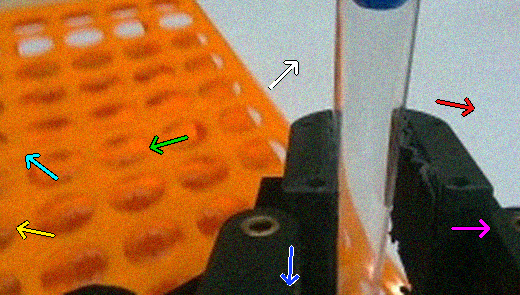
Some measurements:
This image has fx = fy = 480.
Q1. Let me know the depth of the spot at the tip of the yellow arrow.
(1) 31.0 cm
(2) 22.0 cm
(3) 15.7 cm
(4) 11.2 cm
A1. 3

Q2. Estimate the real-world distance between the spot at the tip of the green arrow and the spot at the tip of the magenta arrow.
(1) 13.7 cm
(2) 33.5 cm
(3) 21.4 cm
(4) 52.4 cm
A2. 1

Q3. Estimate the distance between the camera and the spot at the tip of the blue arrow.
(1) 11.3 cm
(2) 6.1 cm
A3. 2

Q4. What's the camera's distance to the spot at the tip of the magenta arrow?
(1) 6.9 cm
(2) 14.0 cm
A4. 1

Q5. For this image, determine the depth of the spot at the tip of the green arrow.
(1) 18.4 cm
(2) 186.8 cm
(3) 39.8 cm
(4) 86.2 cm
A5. 1

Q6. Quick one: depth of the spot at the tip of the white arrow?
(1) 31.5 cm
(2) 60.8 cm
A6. 1

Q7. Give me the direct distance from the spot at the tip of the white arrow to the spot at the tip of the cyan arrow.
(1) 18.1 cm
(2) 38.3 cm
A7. 1

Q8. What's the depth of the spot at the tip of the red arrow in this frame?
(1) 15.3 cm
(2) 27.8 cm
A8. 2

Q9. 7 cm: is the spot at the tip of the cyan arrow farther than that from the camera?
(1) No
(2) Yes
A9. 2

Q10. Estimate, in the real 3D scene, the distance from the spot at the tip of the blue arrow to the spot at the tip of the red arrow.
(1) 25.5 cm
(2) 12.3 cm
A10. 1

